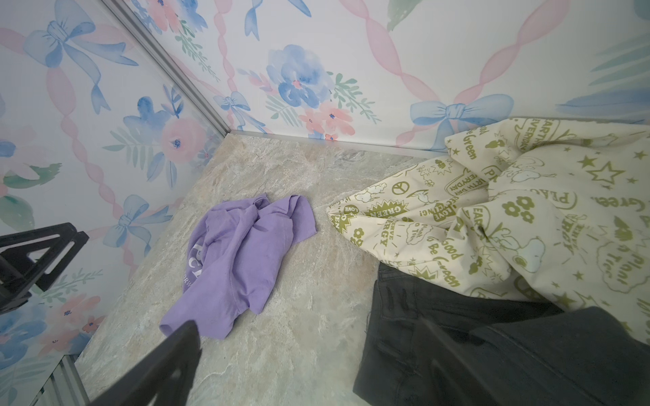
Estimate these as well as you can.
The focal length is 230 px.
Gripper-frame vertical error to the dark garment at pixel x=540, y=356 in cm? 9.2 down
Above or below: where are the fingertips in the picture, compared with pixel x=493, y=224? below
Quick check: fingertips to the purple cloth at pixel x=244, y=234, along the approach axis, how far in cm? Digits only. 31.5
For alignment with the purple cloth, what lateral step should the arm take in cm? 12.0 left
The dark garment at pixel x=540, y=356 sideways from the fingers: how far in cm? 18.3 right
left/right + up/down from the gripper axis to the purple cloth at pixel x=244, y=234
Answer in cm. 12.0 left and 16.6 down
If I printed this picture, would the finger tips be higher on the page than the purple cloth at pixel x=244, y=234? no
